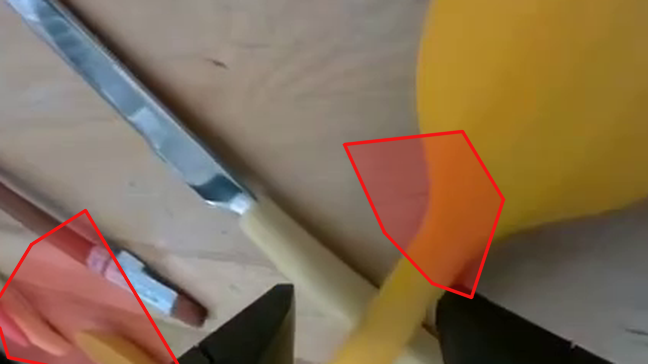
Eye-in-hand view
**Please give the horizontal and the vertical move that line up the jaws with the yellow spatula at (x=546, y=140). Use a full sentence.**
Getting the TCP in line with the yellow spatula at (x=546, y=140) takes 2.0 centimeters to the right and 4.2 centimeters up.

